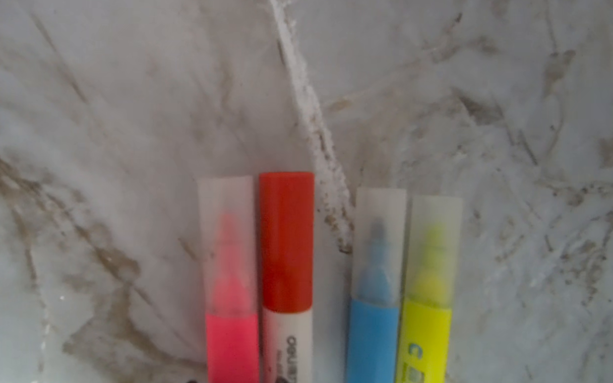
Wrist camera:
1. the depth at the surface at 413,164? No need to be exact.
13 centimetres
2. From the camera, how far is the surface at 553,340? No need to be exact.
17 centimetres
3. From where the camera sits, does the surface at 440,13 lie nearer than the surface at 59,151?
No
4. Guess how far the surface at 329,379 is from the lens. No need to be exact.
12 centimetres
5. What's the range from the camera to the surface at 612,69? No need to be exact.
18 centimetres
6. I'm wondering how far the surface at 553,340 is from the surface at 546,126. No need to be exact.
9 centimetres
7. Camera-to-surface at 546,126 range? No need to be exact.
16 centimetres
